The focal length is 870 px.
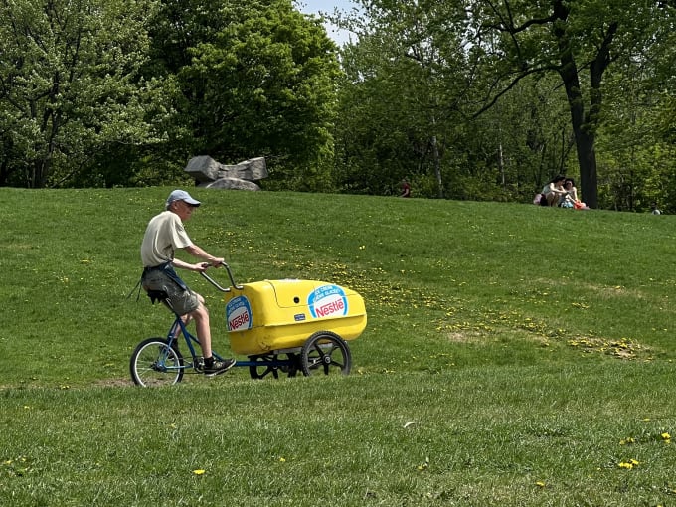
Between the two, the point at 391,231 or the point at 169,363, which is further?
the point at 391,231

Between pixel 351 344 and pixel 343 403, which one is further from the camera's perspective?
pixel 351 344

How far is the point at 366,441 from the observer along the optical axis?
6027 millimetres

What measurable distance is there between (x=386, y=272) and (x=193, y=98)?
25098 mm

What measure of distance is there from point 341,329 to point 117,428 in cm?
426

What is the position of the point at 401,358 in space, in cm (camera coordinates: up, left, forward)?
(-173, -104, 1433)

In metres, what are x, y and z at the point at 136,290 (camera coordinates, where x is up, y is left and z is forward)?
(-0.76, 4.09, 17.67)

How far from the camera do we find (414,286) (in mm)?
19688

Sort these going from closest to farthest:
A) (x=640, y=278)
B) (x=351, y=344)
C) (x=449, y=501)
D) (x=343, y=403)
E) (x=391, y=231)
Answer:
(x=449, y=501) < (x=343, y=403) < (x=351, y=344) < (x=640, y=278) < (x=391, y=231)

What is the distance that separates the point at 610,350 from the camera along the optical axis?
15.2 m

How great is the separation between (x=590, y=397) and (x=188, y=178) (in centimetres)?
4014

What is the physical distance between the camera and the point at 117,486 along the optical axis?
488 centimetres

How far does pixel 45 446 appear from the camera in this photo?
231 inches

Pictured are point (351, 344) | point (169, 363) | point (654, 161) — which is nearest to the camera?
point (169, 363)

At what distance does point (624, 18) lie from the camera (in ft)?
102

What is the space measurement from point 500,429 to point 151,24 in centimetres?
3944

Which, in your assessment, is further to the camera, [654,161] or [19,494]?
[654,161]

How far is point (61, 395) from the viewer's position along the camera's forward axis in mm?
8781

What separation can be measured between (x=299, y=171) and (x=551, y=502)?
158 ft

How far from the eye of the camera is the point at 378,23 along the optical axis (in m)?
50.3

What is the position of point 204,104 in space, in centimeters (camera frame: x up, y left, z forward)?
(723, 651, 4228)

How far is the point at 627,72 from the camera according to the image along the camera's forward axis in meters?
32.5

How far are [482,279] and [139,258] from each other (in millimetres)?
8100
